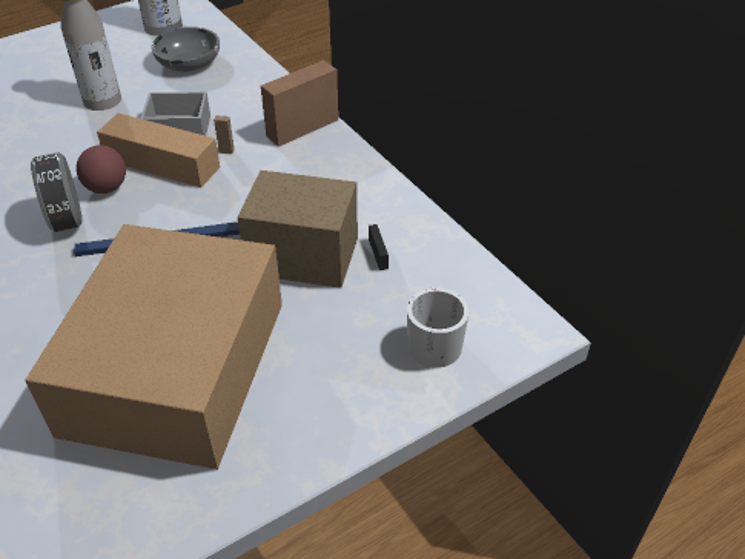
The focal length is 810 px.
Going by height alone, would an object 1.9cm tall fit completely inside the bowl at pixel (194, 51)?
yes
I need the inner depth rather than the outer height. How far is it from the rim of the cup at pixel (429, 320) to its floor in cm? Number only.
5.0
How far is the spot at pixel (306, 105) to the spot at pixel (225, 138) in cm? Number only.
11.1
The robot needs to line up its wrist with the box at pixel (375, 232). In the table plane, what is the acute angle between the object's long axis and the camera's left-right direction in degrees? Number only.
77
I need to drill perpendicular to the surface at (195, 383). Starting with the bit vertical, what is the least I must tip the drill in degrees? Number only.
0
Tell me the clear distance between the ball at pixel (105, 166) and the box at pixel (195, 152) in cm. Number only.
1.7
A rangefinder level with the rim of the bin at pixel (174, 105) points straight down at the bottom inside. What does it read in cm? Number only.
3.3
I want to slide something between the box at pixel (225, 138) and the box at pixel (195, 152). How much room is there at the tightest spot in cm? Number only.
2.5
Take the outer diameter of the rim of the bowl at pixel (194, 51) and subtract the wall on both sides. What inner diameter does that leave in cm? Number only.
8.9
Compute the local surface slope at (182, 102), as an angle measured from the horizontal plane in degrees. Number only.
89
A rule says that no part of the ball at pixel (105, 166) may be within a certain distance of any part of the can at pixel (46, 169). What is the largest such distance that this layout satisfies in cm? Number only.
0.7
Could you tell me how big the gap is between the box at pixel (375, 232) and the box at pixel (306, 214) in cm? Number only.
1.2
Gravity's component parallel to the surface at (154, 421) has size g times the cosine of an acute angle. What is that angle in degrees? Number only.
0
